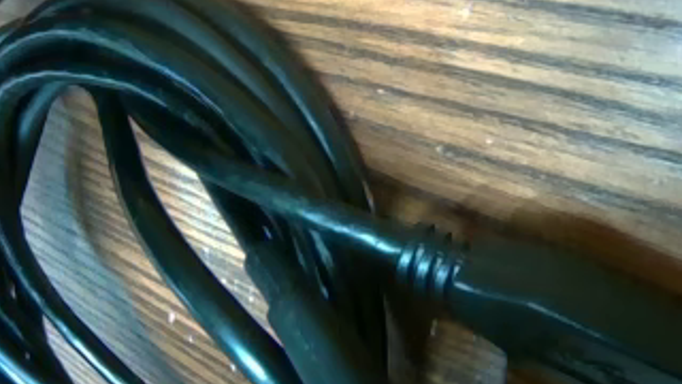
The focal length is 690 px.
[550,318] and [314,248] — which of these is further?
[314,248]

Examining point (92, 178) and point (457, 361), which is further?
point (92, 178)

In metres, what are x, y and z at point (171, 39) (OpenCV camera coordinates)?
(-0.027, -0.024, 0.112)

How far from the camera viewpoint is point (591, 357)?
73 millimetres

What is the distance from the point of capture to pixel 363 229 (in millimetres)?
90

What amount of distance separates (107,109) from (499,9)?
0.256ft

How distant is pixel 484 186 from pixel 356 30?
1.14 inches

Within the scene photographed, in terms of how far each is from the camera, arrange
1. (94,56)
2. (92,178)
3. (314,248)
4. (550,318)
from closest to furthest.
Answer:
(550,318) → (314,248) → (94,56) → (92,178)

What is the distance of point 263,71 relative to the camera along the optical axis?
0.349 ft

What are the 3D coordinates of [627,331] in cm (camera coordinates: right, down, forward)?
(3.0, 1.5, 7.0)

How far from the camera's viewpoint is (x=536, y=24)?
0.264ft

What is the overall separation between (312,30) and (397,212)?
1.19 inches

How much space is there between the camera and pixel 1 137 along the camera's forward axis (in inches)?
5.74

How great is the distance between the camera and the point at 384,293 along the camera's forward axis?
0.11 metres

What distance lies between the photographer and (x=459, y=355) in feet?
0.34

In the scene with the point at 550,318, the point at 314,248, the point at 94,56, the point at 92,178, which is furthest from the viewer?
the point at 92,178

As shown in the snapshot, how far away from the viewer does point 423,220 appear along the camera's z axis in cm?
10.1

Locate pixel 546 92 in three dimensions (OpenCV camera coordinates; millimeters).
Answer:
(25, -12, 82)

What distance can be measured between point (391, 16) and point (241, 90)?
0.084 ft

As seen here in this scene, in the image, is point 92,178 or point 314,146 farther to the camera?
point 92,178

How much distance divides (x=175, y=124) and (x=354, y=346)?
0.155 feet

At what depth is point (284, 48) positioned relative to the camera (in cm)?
10.9

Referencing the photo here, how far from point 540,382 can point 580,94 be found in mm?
41
